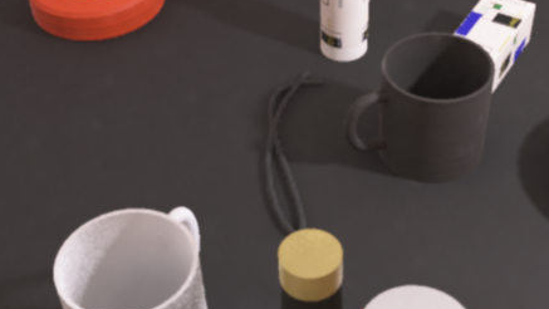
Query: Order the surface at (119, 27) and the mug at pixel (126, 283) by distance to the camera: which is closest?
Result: mug at pixel (126, 283)
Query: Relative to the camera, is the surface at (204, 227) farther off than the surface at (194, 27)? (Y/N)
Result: N
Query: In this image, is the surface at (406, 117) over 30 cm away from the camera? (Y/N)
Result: Y
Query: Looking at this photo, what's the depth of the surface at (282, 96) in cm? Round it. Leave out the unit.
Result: 88
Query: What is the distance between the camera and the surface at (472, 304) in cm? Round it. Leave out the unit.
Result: 70
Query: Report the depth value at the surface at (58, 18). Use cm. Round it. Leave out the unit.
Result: 94
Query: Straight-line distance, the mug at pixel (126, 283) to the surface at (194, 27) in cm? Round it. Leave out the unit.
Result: 37
